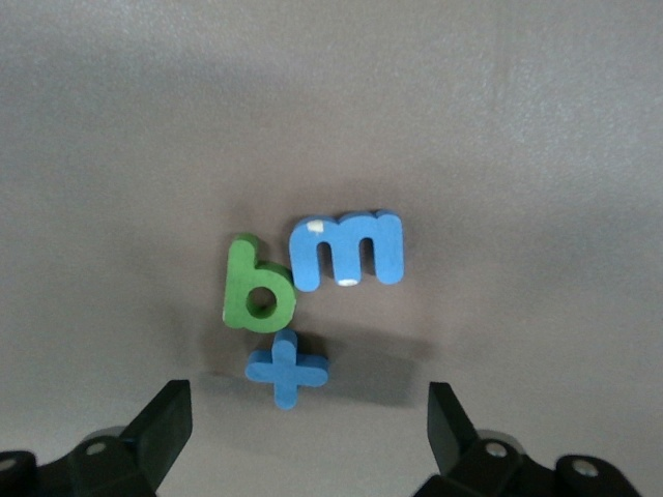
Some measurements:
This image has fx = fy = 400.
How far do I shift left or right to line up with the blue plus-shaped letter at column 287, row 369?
0.7 centimetres left.

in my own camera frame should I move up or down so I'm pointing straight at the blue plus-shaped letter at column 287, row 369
Up.

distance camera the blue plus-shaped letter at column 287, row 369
Around 14.4 centimetres.

